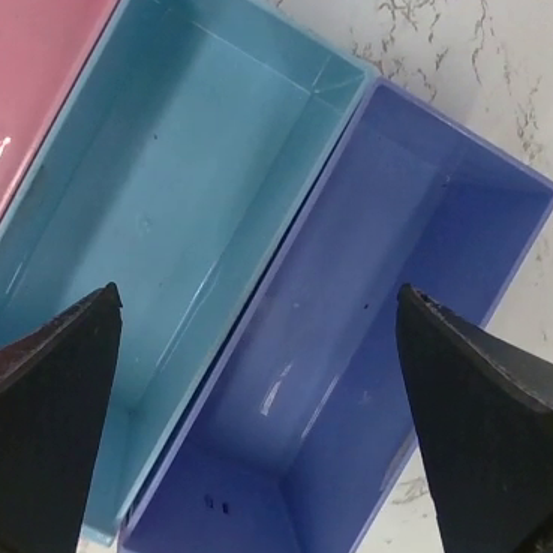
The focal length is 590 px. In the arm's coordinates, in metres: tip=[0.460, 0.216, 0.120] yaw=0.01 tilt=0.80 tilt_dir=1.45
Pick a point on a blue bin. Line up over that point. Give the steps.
Blue bin: pixel (192, 204)
Where the gripper would land: (243, 279)
Error right in the picture ≈ -0.014 m
Error up in the picture ≈ 0.020 m
Picture right, in the arm's axes = (cos(yaw), sin(yaw)) = (cos(0.01), sin(0.01)) = (1.000, 0.010)
Picture up, in the arm's axes = (-sin(yaw), cos(yaw)) = (-0.010, 1.000)
Move = error right × picture right + error up × picture up = -0.014 × (1.000, 0.010) + 0.020 × (-0.010, 1.000) = (-0.014, 0.020) m
New position = tip + move = (0.460, 0.216) + (-0.014, 0.020) = (0.446, 0.236) m
Length of the move = √((-0.014)² + 0.020²) = 0.024 m
Already lined up (within 0.02 m)? 0.024 ≥ 0.02, so no
